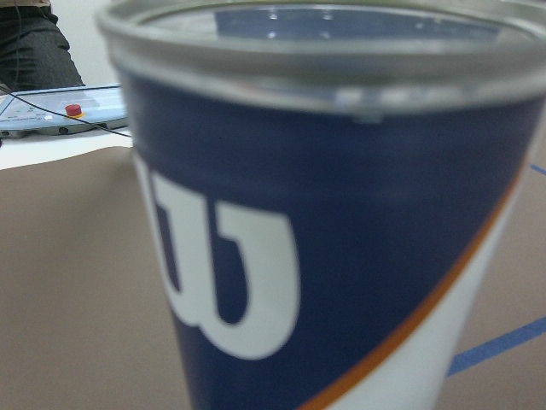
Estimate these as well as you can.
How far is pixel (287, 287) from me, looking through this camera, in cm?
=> 15.3 cm
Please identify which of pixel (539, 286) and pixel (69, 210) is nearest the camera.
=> pixel (539, 286)
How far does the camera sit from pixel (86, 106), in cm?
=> 84.7 cm
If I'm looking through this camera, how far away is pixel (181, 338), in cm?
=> 25.8 cm
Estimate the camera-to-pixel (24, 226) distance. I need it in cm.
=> 36.7 cm
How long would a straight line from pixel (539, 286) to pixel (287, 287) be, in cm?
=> 25.0 cm
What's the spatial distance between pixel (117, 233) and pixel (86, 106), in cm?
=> 60.2 cm
